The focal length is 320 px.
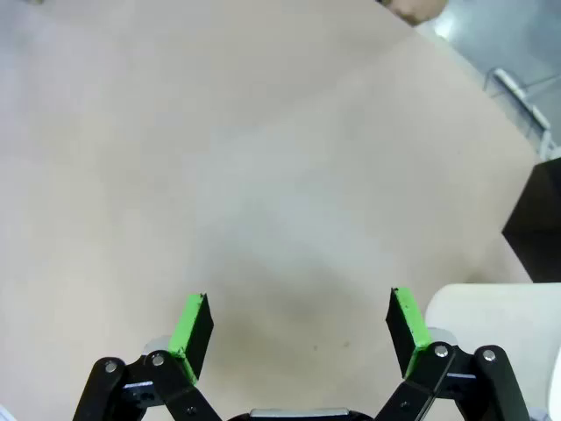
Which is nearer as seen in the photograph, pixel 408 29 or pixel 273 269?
pixel 273 269

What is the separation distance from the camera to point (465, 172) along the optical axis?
0.916ft

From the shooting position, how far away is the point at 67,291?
0.744ft

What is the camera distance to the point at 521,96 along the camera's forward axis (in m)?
1.356

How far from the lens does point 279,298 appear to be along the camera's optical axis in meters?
0.248

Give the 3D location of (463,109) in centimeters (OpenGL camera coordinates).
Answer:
(19.3, 11.5, -28.6)

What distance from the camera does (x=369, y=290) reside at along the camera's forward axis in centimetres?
25.7

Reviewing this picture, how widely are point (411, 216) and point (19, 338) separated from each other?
0.388 metres

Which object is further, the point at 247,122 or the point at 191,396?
the point at 247,122

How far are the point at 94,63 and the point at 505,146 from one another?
441 millimetres

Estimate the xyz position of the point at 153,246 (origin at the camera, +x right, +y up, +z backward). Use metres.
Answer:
(-0.101, -0.022, -0.240)

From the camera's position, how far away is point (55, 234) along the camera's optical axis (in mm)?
230

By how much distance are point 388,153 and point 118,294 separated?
26.1cm

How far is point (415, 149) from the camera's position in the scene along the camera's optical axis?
0.274 m

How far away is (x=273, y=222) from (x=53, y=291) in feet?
0.675

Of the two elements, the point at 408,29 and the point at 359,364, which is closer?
the point at 359,364

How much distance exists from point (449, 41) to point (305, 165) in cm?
165.1

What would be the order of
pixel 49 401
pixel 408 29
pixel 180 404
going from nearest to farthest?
pixel 180 404 < pixel 49 401 < pixel 408 29

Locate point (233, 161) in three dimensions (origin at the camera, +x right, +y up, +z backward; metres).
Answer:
(-0.038, 0.045, -0.253)

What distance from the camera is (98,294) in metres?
0.231

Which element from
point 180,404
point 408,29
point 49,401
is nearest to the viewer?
point 180,404

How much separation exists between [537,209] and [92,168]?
1.373 feet

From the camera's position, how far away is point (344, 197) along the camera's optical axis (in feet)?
0.859
